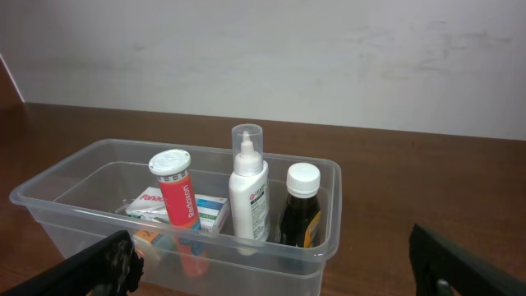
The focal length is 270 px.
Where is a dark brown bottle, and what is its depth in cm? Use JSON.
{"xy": [298, 233], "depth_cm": 25.4}
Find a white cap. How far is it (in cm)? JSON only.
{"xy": [304, 173], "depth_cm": 24.3}
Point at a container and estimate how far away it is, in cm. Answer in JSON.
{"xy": [77, 196], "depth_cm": 33.1}
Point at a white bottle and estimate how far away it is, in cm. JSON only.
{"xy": [249, 178], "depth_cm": 26.5}
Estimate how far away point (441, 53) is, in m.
0.495
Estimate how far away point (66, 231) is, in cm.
27.6
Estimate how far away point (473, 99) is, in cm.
51.3
